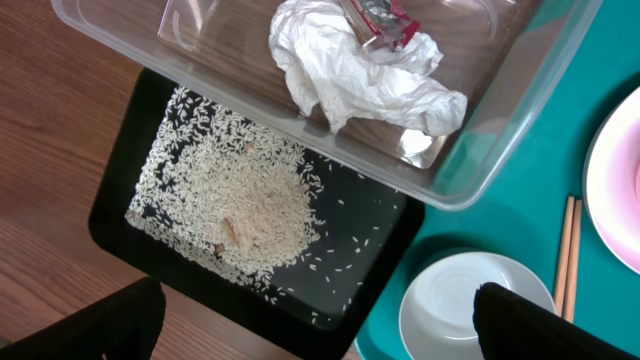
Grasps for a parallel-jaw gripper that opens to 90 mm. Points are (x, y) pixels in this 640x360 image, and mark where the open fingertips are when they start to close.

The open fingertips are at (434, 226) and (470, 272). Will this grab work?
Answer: Yes

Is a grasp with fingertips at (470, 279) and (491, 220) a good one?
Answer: Yes

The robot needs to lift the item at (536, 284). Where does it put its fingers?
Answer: [[483, 285], [487, 225]]

